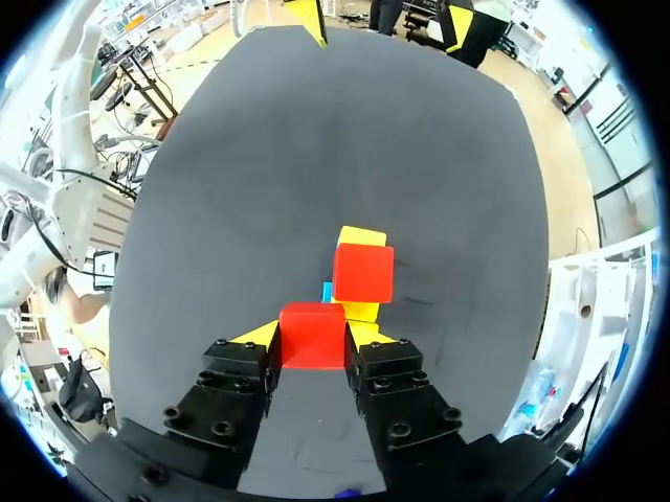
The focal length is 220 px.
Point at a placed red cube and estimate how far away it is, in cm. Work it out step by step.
Position in the image: (361, 267)
Edge pixels: (333, 272), (392, 274)
Size in pixels = sqrt((392 - 333)^2 + (274 - 272)^2) = 59 px
Physical size ≈ 3.1 cm
Depth = focal length * physical size / size in pixels = 220 * 3.1 / 59 = 11.6 cm
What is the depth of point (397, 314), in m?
0.22
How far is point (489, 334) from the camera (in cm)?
20.5
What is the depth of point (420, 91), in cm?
27.3
